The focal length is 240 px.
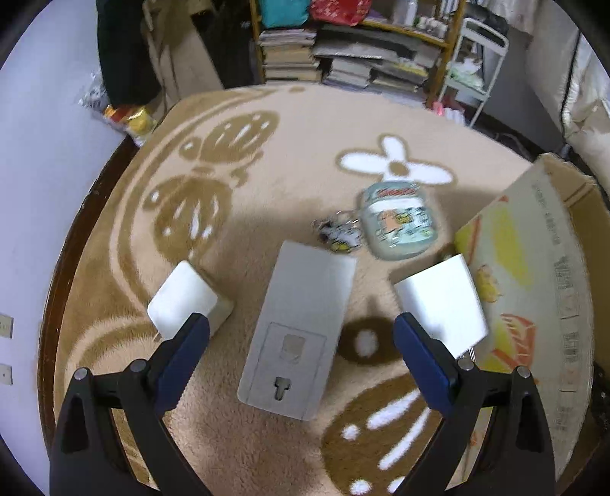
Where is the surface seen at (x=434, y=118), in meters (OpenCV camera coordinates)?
(0.178, -0.175, 0.243)

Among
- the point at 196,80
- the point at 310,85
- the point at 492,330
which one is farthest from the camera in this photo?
the point at 196,80

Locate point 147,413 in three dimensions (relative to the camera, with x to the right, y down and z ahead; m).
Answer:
(-0.043, 0.046, 0.043)

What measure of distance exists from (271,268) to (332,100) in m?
0.224

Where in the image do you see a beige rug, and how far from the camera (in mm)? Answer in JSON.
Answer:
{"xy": [305, 126], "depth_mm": 225}

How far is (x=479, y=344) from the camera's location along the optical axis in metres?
0.127

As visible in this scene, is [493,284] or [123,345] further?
[123,345]

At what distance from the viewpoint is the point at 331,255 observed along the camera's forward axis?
14.6cm

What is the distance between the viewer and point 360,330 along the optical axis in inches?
5.69

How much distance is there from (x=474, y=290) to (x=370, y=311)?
0.076 meters

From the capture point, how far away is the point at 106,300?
0.162 metres

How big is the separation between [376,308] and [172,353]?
4.93 inches

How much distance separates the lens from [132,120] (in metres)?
0.606

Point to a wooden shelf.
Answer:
(402,30)

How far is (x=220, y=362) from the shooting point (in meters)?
0.138

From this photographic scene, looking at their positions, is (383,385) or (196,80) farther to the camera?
(196,80)

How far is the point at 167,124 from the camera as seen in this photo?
267mm

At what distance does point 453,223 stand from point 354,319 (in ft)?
0.397

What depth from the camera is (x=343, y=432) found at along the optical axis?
4.65 inches
